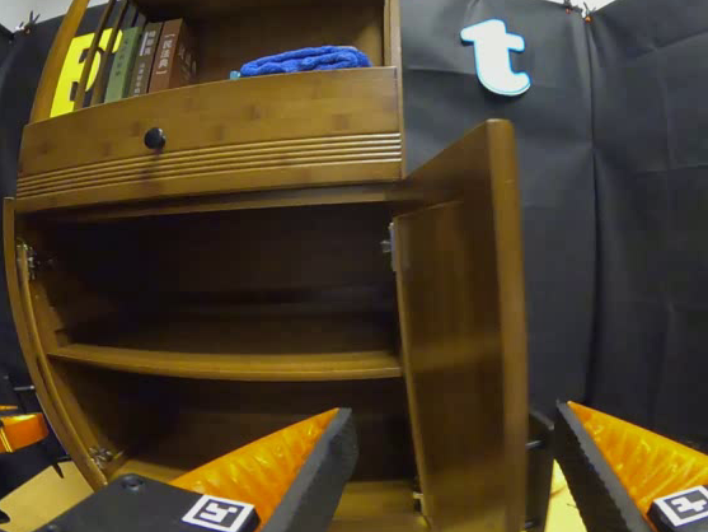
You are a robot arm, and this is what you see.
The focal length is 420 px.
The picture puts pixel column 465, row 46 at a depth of 40.9 inches.
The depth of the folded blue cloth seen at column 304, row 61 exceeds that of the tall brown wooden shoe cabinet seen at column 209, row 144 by 2.8 inches.
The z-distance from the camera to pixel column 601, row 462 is 3.4 inches.
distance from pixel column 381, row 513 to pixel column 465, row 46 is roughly 52.2 inches
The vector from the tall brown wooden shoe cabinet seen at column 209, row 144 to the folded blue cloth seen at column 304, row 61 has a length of 7.9 inches.
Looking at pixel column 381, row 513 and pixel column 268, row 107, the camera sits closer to pixel column 268, row 107.
